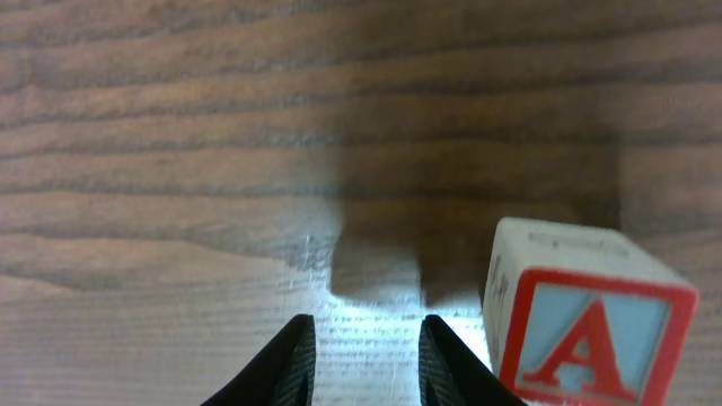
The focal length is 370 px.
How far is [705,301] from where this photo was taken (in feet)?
0.295

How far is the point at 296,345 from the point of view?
7.4 cm

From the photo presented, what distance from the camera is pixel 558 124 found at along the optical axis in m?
0.086

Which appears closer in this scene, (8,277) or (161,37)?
(161,37)

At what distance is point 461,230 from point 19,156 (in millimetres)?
143

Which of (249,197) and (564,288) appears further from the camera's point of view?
(249,197)

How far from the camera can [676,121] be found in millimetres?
82

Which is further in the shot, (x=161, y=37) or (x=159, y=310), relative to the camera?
(x=159, y=310)

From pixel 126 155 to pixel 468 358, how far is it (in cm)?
11.1

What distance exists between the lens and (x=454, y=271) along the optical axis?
10.1 cm

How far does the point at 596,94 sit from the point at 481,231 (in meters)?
0.042

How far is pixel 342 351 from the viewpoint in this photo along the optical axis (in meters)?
0.114

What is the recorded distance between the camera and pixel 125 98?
10.7cm

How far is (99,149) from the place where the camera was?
0.372ft

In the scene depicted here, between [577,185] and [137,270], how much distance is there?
135mm

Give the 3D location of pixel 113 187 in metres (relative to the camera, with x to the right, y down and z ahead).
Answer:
(-0.080, -0.005, 0.116)

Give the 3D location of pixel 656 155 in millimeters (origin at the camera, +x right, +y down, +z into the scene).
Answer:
(68, -11, 84)

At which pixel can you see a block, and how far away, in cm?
(587, 328), 6.7 cm
